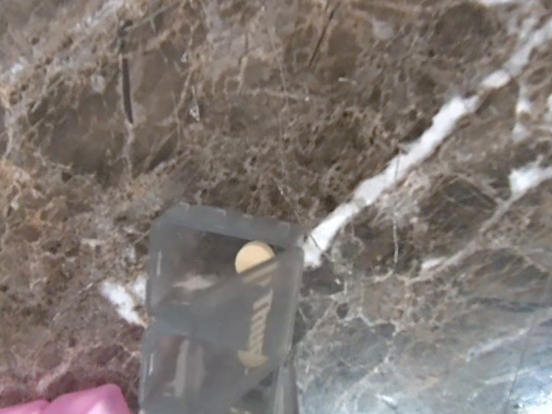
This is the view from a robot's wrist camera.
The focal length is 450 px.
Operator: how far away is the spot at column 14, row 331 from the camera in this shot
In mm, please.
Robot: About 158mm.
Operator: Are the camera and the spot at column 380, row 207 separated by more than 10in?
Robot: No
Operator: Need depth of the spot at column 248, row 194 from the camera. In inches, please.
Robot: About 5.2in.
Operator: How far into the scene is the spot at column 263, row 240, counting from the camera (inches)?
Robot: Looks like 5.3in.
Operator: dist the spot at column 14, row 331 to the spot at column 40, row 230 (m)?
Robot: Somewhere around 0.038m.
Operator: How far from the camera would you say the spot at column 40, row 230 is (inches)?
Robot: Maybe 5.8in.
